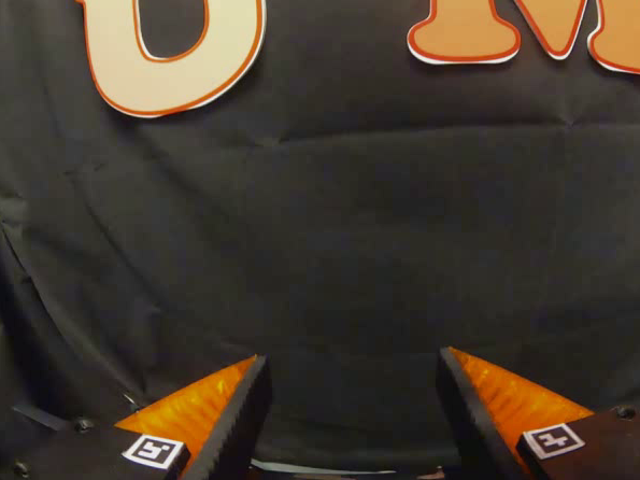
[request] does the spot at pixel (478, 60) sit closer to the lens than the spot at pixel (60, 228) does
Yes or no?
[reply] yes
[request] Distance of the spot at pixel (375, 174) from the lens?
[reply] approx. 388 millimetres
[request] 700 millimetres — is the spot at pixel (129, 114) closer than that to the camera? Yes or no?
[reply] yes
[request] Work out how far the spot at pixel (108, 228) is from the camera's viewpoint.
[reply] approx. 507 millimetres
